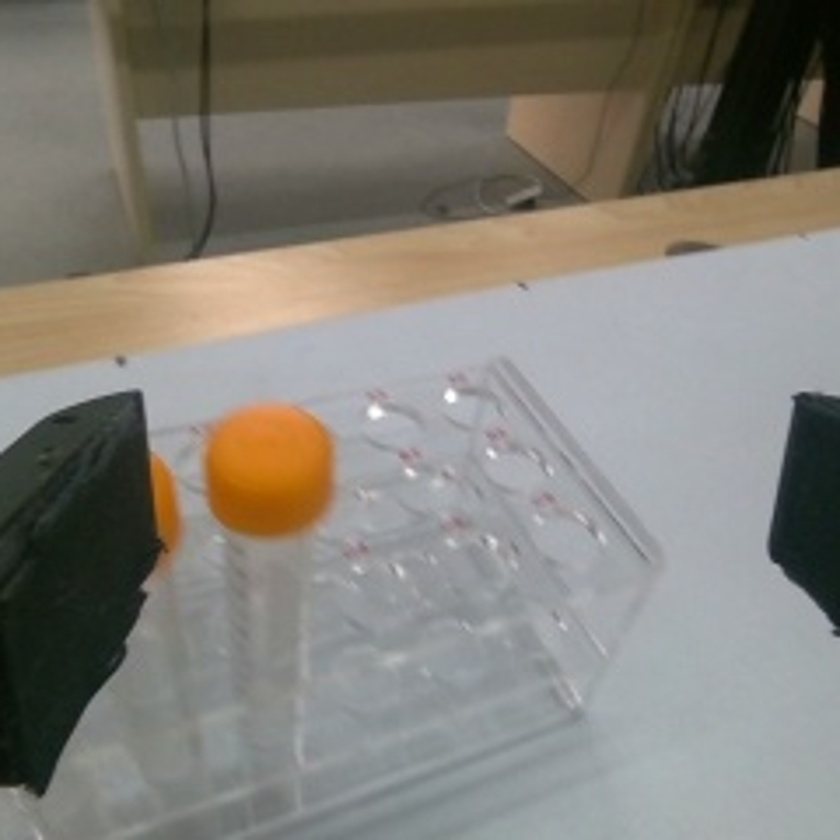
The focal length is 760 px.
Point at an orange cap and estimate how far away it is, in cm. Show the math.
Location: (267, 456)
Edge pixels: (269, 404), (269, 533)
Size in pixels = 533 - 404 = 129 px
Physical size: about 2.1 cm
Distance from the camera = focal length * physical size / size in pixels = 760 * 2.1 / 129 = 12.4 cm
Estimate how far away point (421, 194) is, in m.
1.966
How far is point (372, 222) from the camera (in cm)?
183.6
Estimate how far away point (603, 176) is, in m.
1.873
